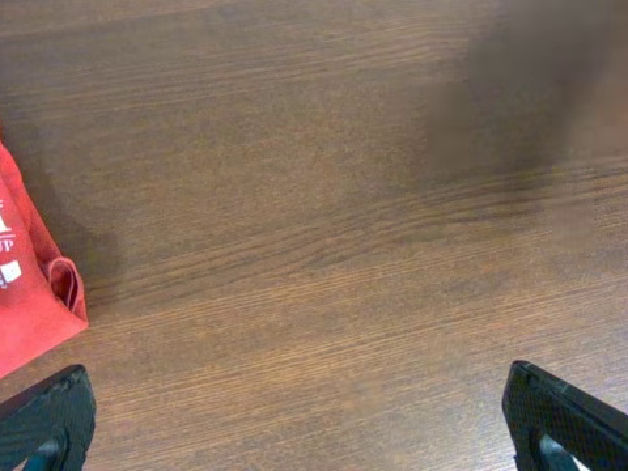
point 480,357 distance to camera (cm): 30.4
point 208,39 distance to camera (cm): 38.6
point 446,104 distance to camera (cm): 38.0
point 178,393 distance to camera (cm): 28.0
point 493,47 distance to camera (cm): 40.8
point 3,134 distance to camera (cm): 33.8
